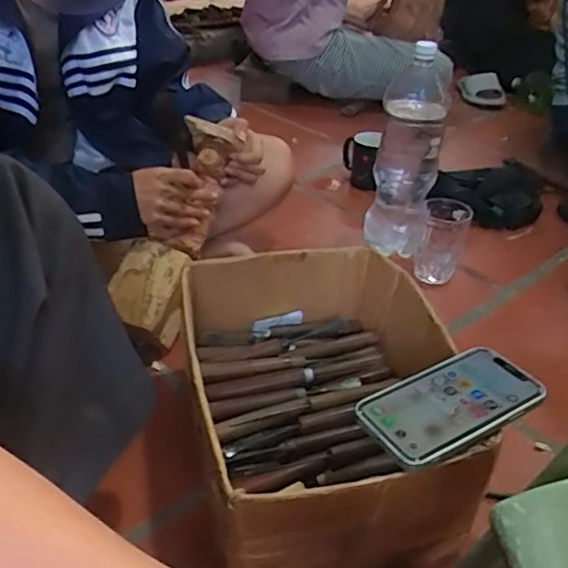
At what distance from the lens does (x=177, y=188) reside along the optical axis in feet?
2.419

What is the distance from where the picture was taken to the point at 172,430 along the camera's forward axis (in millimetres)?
665

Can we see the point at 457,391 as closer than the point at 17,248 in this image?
No

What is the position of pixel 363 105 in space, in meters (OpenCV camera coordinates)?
(0.220, -0.495, 1.632)

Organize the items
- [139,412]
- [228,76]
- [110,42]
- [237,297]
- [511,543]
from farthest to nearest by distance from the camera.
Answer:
[228,76]
[110,42]
[237,297]
[139,412]
[511,543]

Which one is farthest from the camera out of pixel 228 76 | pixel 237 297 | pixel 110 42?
pixel 228 76

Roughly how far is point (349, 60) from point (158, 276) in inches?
44.63

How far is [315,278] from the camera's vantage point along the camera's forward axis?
70.6cm

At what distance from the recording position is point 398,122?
0.866m

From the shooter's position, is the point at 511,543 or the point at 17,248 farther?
the point at 17,248

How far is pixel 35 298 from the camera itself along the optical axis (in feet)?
1.112

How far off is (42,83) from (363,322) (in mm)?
555

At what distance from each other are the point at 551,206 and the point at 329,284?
68.5 cm

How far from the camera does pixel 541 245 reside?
43.72 inches

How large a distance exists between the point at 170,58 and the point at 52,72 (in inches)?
9.16

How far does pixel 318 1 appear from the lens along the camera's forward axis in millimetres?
1628

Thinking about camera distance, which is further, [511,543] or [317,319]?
[317,319]

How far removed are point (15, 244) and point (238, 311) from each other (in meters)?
0.386

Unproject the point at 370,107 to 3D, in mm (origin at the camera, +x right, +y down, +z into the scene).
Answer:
(237, -486, 1619)

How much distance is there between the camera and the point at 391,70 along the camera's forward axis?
163.8 cm

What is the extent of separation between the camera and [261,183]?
2.863 ft

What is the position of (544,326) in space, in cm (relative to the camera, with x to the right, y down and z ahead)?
(38.4, 6.3, 85.6)

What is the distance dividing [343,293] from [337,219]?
367 mm
